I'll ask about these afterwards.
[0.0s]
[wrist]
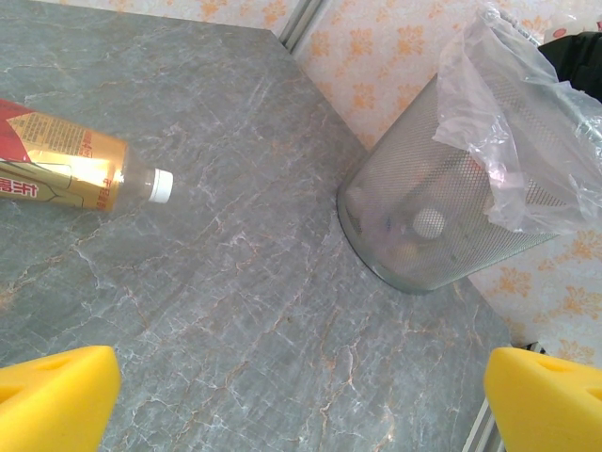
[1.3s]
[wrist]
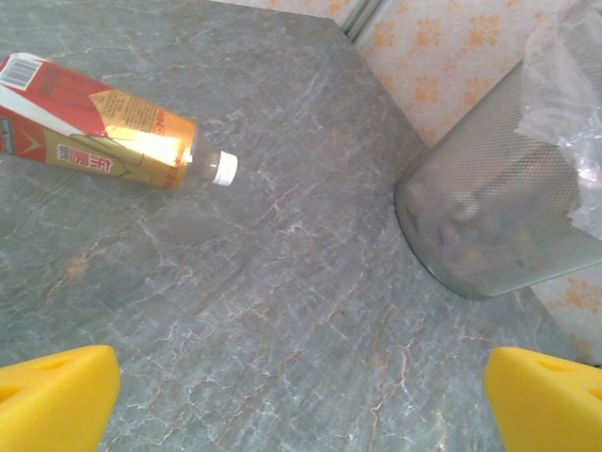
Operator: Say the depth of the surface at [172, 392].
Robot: ~10.4 inches
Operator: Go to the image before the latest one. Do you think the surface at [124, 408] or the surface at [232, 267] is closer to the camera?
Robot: The surface at [124, 408]
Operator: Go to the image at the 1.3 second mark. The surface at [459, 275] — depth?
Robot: ~17.9 inches
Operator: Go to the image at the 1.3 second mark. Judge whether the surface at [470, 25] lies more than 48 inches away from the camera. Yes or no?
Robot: No
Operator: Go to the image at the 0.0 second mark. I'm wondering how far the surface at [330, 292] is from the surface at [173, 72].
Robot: ~14.1 inches
